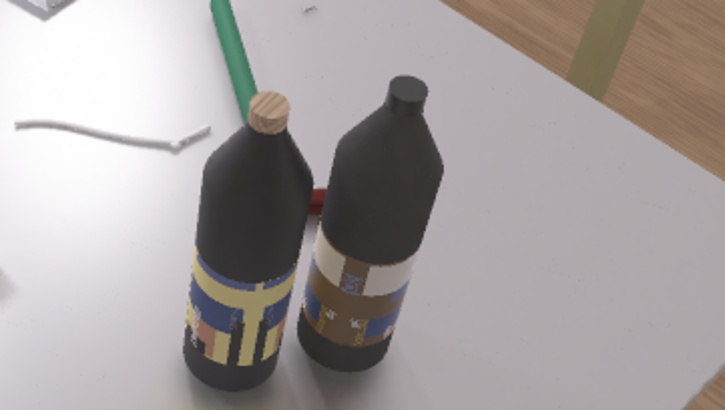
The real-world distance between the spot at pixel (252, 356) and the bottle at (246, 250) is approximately 14.4 centimeters.
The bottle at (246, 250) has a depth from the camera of 96.4 centimeters.
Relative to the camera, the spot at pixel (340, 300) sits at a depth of 107.3 centimeters.
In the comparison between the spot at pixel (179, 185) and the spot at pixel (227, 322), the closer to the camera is the spot at pixel (227, 322).
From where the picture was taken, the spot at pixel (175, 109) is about 134.1 centimeters away.
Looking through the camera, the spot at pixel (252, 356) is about 107.1 centimeters away.
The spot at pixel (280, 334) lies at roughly 108.3 centimeters from the camera.
